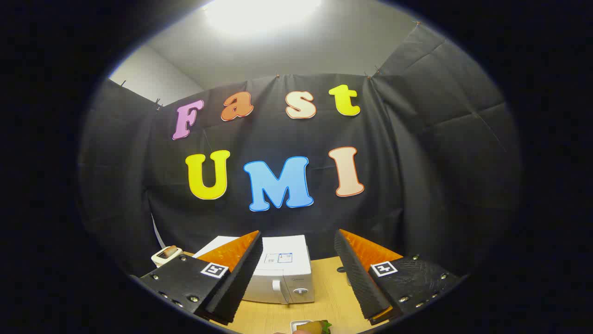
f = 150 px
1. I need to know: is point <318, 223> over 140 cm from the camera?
nope
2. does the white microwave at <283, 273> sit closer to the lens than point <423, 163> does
yep
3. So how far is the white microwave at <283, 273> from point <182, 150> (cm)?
98 cm
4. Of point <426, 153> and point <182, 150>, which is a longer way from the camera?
point <182, 150>
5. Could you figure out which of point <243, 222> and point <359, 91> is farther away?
point <359, 91>
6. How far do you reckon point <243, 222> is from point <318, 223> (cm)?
41 cm
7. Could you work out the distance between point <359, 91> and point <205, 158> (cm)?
112 cm
